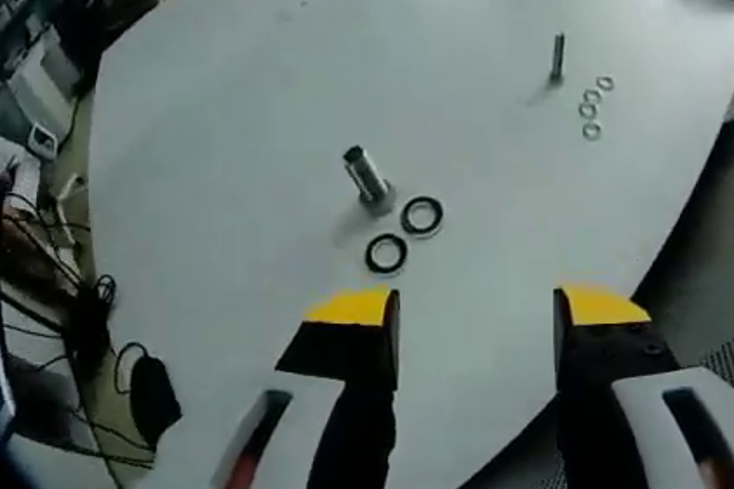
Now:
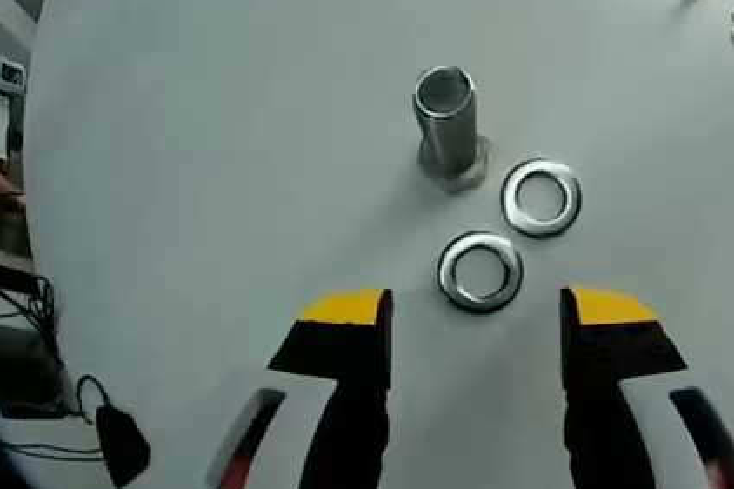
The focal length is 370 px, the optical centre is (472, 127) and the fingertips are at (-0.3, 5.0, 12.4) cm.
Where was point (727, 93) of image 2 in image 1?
[568, 151]
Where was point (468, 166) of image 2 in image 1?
[381, 199]
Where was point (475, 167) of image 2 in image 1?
[386, 201]
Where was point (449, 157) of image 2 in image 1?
[371, 194]
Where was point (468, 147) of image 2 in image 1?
[378, 188]
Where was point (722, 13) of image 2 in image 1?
[577, 93]
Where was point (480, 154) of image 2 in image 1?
[389, 192]
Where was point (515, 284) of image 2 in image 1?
[402, 264]
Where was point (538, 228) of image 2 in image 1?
[417, 235]
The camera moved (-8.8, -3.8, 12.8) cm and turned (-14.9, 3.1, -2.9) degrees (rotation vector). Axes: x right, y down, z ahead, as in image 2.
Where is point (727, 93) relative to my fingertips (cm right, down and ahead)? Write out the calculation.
In image 1: (568, 151)
Lens distortion: too large to triangulate
Depth by eye ≈ 18.3 cm
Right of the camera ≈ 15.4 cm
Down from the camera ≈ -2.1 cm
Offset = (right, down, depth) − fingertips = (15.4, -2.1, 18.3) − (-0.3, 5.0, 12.4) = (15.7, -7.1, 5.9) cm
Between the fingers? no
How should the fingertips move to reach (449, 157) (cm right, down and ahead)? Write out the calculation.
In image 1: (371, 194)
Lens distortion: too large to triangulate
Depth by eye ≈ 13.5 cm
Right of the camera = (x − centre x) × depth / focal length = (449 − 472) × 13.5 / 370 = -0.8 cm
Down from the camera = (y − centre y) × depth / focal length = (157 − 127) × 13.5 / 370 = 1.1 cm
Offset = (right, down, depth) − fingertips = (-0.8, 1.1, 13.5) − (-0.3, 5.0, 12.4) = (-0.5, -3.9, 1.1) cm
Between the fingers? no
